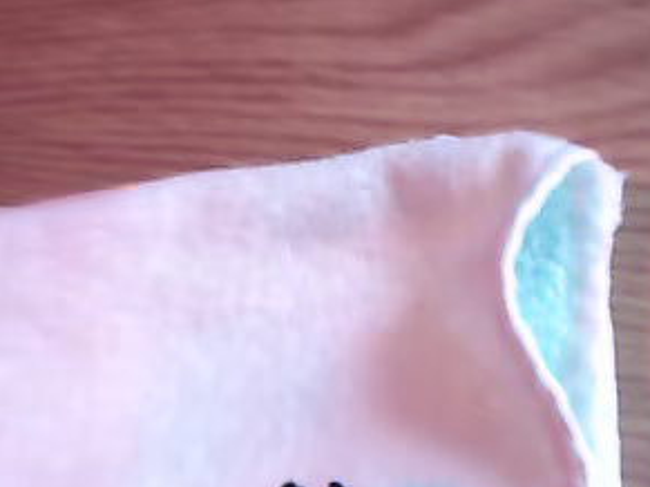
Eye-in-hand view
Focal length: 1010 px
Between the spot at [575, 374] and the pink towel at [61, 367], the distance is 91 millimeters.
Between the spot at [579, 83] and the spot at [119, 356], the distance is 99 millimeters.
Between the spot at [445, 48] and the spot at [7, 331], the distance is 102 millimeters.
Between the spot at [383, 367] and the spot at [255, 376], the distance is 22 millimeters.
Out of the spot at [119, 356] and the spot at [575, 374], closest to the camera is the spot at [575, 374].
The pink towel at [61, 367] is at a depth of 184 millimeters.
